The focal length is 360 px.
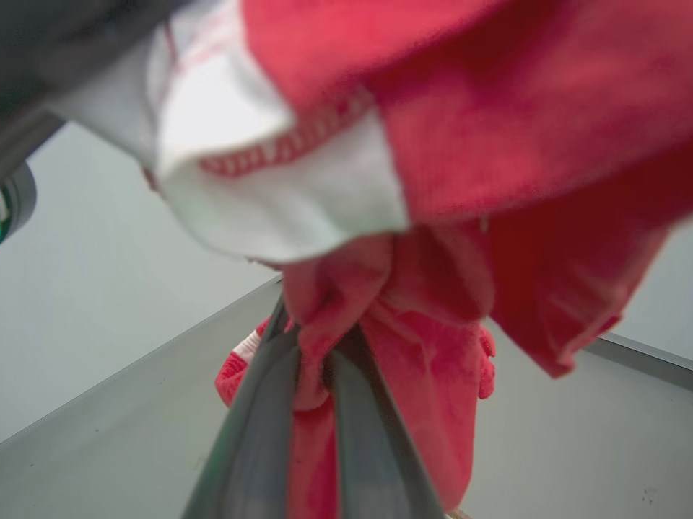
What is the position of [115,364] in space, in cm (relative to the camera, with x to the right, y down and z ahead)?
(-49.3, 22.6, 69.8)

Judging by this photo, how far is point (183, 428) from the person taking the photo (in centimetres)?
65.3

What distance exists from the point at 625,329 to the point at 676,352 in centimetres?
7.9

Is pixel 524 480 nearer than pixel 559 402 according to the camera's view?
Yes

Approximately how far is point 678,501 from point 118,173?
3.324 ft

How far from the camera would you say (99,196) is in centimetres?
56.2

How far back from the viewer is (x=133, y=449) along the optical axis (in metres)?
0.616

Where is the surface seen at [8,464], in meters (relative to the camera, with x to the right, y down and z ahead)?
(-0.623, 0.383, 0.560)

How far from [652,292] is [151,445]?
3.033 feet

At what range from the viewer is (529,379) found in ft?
2.411

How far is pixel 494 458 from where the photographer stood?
1.986 ft

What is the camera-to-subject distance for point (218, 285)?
0.827 metres

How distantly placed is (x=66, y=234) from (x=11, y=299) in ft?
0.456

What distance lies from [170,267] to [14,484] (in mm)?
473

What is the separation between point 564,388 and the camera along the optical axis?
71.5 cm

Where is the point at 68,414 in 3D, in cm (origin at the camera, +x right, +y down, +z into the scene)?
(-58.0, 32.9, 66.6)

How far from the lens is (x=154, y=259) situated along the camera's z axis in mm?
681

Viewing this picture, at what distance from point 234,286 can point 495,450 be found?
0.635 m

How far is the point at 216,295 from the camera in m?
0.834

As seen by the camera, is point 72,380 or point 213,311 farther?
point 213,311

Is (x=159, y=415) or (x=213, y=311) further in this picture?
(x=213, y=311)
